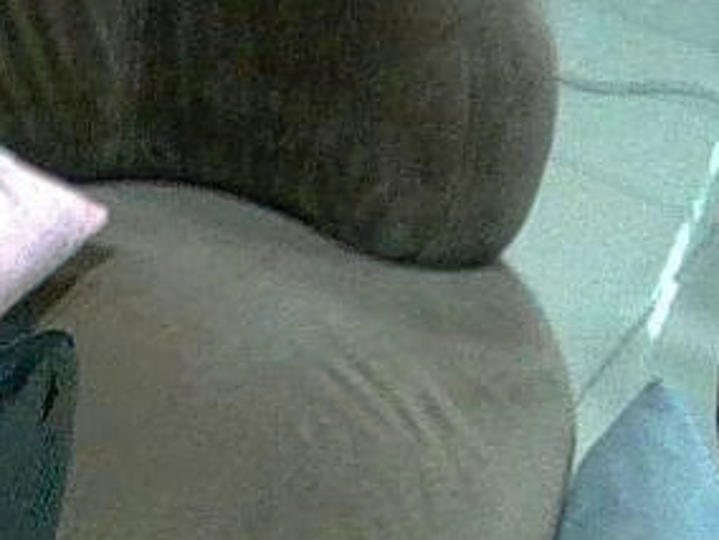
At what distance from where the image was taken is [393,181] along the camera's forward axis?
69.6 centimetres

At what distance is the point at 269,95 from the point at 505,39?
0.17m

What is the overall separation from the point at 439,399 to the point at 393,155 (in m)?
0.17

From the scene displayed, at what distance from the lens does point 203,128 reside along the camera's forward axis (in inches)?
29.88

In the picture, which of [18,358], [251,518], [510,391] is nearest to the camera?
[18,358]

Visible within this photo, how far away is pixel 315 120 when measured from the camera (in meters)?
0.70

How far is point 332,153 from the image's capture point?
70.5 cm

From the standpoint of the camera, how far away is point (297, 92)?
0.70m

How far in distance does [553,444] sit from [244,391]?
196 mm

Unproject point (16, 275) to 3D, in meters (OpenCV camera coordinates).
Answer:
(-0.207, 0.003, 0.612)

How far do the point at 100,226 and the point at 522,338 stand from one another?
296mm

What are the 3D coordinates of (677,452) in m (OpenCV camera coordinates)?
(0.185, 0.107, 0.610)

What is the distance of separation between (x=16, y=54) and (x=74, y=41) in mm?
43

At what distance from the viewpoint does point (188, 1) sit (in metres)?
0.72

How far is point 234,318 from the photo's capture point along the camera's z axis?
64.0 centimetres

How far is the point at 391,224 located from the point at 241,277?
113mm

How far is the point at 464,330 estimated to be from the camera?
2.231 feet

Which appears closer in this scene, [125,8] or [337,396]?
[337,396]

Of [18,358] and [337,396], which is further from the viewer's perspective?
[337,396]

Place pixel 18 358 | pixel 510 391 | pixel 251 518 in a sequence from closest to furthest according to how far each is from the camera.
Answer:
pixel 18 358, pixel 251 518, pixel 510 391

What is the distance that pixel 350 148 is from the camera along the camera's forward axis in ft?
2.28

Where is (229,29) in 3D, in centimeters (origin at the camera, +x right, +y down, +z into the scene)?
(-9.1, -16.7, 71.3)
